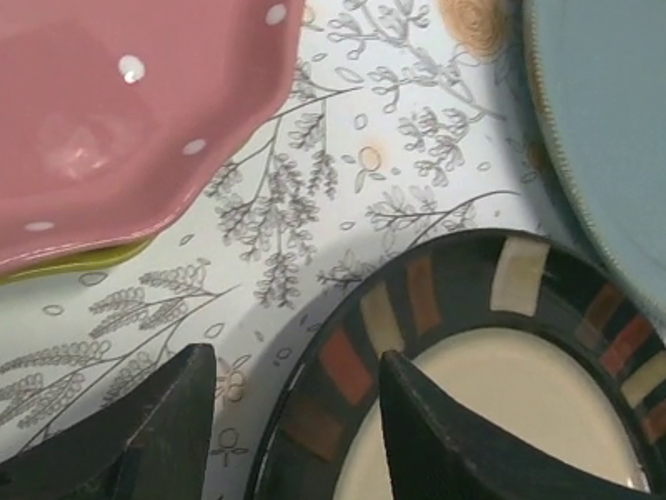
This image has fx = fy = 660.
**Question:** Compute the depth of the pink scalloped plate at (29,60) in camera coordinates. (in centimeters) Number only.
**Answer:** 14.4

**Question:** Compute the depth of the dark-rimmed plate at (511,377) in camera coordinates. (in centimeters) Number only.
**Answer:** 23.5

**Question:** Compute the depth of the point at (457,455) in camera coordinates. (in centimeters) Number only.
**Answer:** 8.4

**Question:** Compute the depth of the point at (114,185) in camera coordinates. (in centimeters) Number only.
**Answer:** 14.6

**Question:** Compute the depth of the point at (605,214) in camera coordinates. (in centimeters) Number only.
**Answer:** 27.8

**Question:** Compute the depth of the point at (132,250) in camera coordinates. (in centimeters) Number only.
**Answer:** 15.0

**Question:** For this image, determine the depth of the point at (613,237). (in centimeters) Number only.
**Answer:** 27.3

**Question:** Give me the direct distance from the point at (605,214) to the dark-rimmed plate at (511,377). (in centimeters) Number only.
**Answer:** 8.8

